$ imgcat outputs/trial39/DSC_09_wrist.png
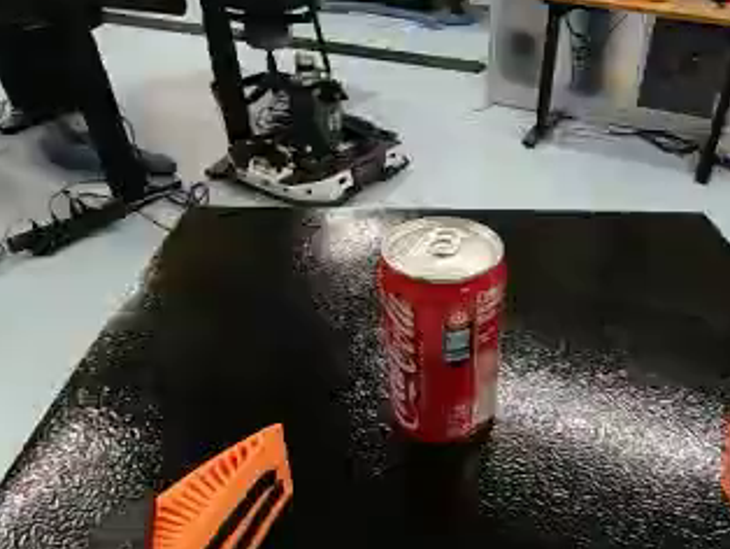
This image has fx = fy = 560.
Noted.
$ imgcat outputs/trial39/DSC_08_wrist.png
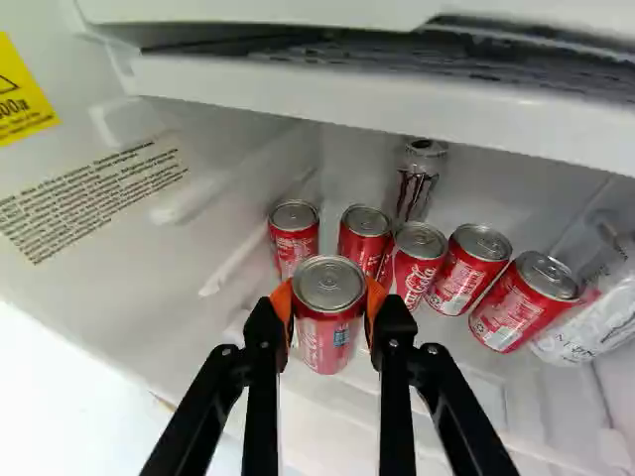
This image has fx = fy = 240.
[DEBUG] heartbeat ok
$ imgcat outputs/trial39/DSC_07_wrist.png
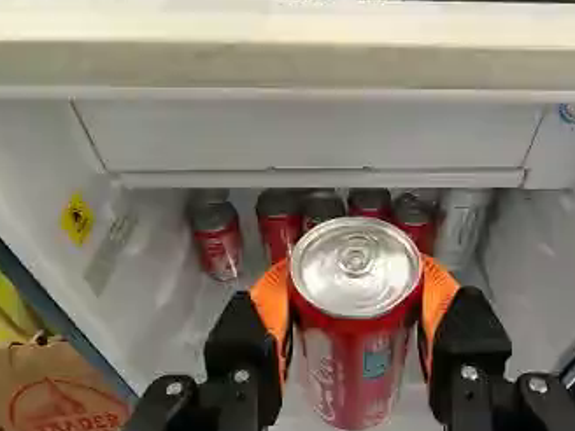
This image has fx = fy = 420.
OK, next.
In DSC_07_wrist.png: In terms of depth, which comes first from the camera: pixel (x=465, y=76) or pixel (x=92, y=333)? The nearer one is pixel (x=465, y=76).
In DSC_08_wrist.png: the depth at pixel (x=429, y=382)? The depth is 0.11 m.
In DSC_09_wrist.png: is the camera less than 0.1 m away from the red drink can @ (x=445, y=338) No
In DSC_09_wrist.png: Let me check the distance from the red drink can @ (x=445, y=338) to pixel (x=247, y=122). Just about 2.42 m.
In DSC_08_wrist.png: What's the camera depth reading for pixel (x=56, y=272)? Roughly 0.11 m.
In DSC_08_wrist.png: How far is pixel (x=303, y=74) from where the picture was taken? Roughly 0.12 m from the viewpoint.
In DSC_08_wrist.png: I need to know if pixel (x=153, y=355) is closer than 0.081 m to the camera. No
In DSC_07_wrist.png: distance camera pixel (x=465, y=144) 0.30 m from the camera.
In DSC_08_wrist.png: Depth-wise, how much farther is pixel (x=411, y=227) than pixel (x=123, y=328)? Close to 0.09 m.
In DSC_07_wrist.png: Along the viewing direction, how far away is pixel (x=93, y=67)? 0.19 m from the camera.
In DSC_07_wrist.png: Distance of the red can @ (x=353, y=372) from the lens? I'd estimate 0.19 m.
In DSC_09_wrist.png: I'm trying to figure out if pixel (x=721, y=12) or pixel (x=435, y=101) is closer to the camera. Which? Pixel (x=721, y=12) is closer.
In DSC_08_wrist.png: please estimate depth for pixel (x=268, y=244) It's 0.28 m away.
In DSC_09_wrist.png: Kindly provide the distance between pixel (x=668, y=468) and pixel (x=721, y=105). Approximately 2.72 m.
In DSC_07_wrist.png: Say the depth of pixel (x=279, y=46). 0.17 m from the camera.
